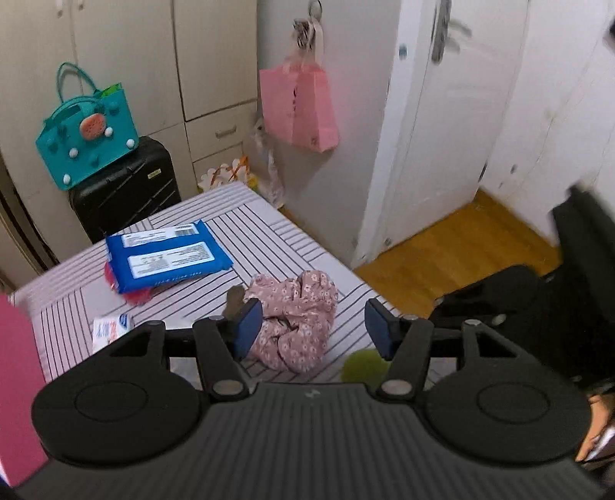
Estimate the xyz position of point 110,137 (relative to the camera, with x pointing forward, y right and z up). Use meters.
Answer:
(0.638, -0.570, 0.287)

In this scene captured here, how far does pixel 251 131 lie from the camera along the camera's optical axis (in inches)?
46.65

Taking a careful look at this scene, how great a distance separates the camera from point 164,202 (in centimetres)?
85.1

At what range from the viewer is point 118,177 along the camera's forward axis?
26.89 inches

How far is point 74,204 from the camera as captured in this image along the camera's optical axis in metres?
0.615

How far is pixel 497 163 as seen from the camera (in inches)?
52.38

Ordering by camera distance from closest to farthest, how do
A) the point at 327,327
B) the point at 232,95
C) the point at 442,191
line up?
the point at 327,327 < the point at 232,95 < the point at 442,191

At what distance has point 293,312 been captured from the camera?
232 mm

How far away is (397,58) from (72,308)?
2.672ft

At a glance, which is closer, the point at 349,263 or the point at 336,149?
the point at 336,149

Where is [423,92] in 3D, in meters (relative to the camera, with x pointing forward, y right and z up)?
(0.725, 0.336, 0.431)

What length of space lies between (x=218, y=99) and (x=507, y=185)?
60.65 inches

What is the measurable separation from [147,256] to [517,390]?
30.6 centimetres

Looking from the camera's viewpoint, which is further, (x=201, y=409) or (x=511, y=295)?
(x=511, y=295)

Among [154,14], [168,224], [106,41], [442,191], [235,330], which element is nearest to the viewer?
[235,330]

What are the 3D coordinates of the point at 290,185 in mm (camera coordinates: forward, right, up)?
(1264, -86, 233)

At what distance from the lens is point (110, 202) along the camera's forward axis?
2.274ft

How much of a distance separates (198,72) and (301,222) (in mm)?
804

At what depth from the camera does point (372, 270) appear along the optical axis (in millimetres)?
1162

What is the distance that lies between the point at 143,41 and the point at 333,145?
744mm

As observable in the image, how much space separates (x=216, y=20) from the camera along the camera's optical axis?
0.782 m

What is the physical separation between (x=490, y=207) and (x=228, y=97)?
152.7cm
